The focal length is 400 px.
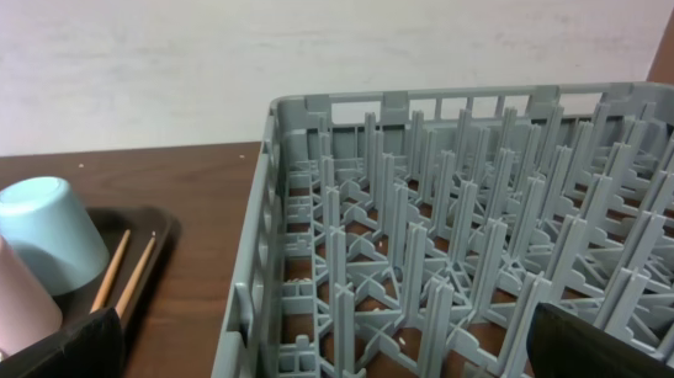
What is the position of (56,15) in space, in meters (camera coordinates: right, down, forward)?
(-0.356, -0.220, 0.494)

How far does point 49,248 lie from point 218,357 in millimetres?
238

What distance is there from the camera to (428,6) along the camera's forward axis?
0.528 meters

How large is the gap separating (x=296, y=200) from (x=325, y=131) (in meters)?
0.094

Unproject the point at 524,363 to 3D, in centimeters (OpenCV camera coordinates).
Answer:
(11.6, 10.8, 24.8)

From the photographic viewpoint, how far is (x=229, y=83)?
0.555 m

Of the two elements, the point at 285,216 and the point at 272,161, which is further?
the point at 285,216

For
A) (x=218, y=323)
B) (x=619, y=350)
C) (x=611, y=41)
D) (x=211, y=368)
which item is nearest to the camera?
(x=619, y=350)

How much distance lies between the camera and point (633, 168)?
482 millimetres

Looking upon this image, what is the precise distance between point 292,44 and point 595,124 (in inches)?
14.89

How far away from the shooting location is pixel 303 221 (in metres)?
0.411

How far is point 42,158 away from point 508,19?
27.12 inches

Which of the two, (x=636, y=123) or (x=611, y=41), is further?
(x=611, y=41)

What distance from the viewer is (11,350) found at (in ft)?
0.858

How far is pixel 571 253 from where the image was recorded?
260mm

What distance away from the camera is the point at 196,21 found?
51.3cm

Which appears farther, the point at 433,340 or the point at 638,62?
the point at 638,62

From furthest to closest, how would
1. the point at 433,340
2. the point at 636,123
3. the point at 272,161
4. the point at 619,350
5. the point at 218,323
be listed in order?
the point at 636,123, the point at 272,161, the point at 218,323, the point at 433,340, the point at 619,350

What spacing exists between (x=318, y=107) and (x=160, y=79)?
242mm

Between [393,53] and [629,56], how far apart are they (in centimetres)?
33.9

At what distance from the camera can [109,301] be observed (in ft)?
1.036

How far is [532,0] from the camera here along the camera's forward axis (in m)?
0.535

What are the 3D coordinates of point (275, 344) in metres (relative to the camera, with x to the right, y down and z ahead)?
(-0.041, 0.103, 0.264)
